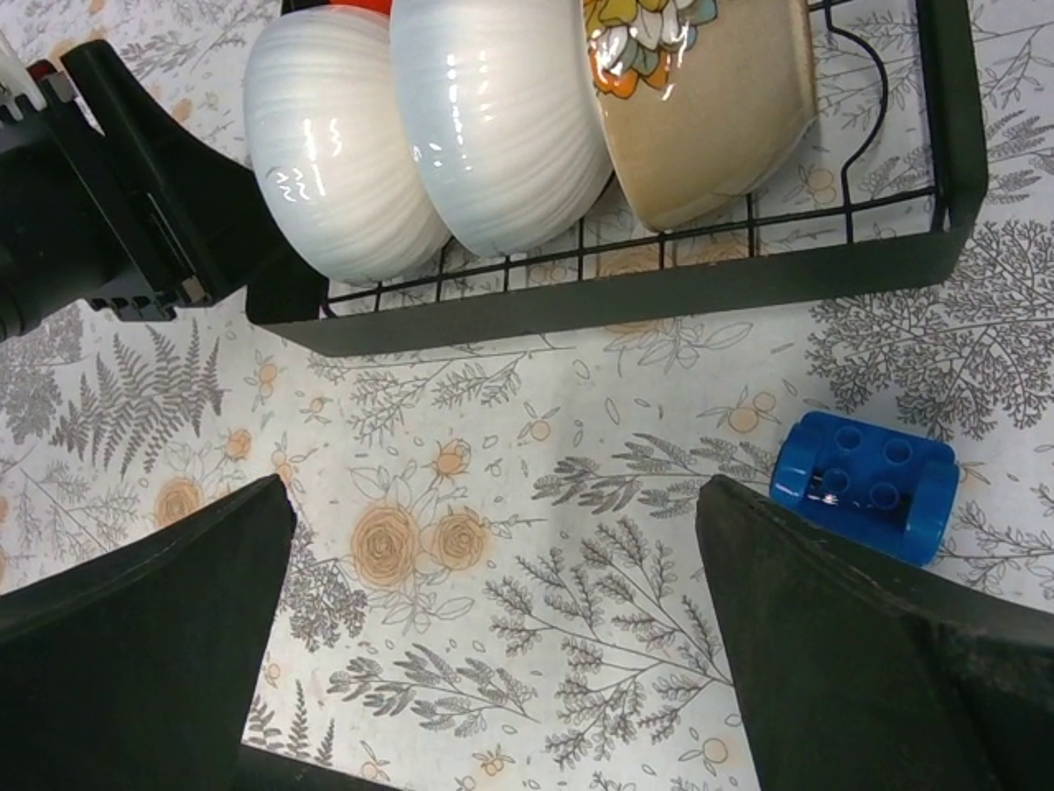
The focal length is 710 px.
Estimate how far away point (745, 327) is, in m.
0.299
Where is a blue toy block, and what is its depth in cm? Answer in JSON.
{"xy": [865, 478], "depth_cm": 25.0}
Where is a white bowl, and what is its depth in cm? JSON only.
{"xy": [351, 206], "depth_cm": 27.7}
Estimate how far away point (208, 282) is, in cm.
28.0
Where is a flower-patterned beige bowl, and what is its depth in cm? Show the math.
Pixel: (700, 61)
Edge pixels: (604, 117), (814, 93)
Size in pixels = sqrt((814 - 604)^2 + (117 - 93)^2) = 211 px
Real size: about 6.7 cm
Distance from the camera = focal length * real size / size in pixels = 710 * 6.7 / 211 = 22.5 cm
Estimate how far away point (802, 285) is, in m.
0.270
